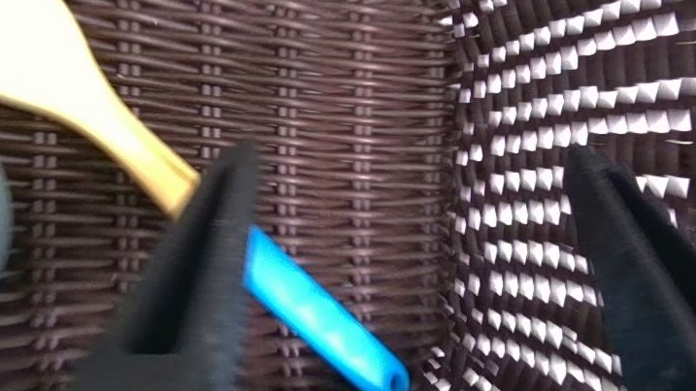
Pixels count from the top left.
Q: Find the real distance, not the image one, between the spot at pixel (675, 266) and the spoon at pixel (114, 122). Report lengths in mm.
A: 137 mm
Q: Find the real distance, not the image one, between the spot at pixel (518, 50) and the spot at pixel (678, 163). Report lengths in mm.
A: 62 mm
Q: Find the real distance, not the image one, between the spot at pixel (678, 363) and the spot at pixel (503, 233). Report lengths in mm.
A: 108 mm
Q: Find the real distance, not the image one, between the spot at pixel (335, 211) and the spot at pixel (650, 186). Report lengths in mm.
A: 92 mm
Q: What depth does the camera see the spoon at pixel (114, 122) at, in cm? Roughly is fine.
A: 17 cm
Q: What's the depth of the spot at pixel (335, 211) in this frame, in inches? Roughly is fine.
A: 8 in
